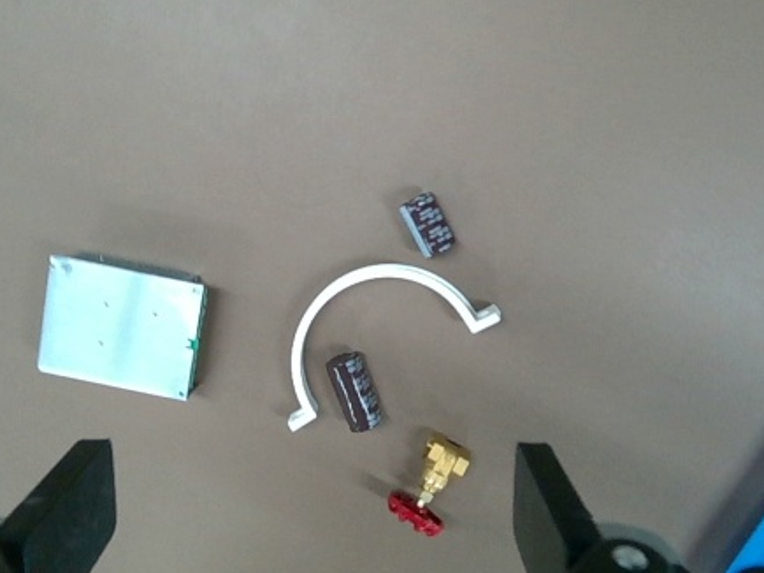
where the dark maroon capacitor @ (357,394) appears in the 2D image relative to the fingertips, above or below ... above
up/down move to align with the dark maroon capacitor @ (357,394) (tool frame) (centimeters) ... down 11.4
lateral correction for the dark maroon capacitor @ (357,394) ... right
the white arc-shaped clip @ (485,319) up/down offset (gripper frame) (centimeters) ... down 5.0
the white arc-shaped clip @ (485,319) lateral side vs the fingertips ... right
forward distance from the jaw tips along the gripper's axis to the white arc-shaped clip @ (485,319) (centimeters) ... 38.3
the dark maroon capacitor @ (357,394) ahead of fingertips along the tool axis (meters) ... 0.387
